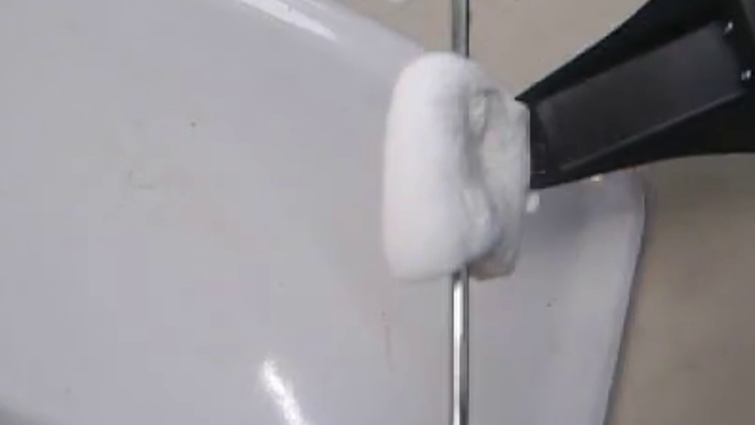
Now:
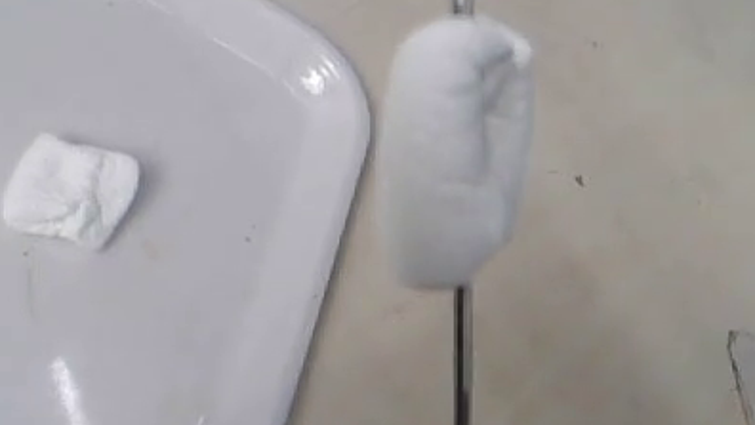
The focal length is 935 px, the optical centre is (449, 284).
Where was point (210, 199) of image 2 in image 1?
[518, 273]
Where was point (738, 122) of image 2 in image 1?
out of view
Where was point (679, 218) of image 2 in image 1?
out of view
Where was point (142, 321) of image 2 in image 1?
[472, 371]
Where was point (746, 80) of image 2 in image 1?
out of view
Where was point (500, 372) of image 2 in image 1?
out of view
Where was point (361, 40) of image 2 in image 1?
hidden
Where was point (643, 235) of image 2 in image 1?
out of view
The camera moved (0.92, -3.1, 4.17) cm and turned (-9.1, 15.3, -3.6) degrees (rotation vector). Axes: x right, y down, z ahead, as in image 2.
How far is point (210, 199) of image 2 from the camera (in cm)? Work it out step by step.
Match in image 1: (518, 273)
Lens distortion: small
Without the rotation = (518, 273) rotated by (9.1, -15.3, 3.6) degrees = (270, 117)
Parallax in y = 117 − 199 = -82 px
Pixels from centre = 117 − 284 = -167 px
Depth = (focal length × move down − pixels from centre × move ahead) / parallax = (935 × (-3.1) − (-167) × 4.17) / (-82) = (-2898.5 − (-696.39)) / (-82) = -2202.11 / (-82) = 26.9 cm
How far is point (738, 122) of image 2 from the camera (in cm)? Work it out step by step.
Match in image 1: out of view, so can't triangulate
Estimated depth ≈ 47.1 cm
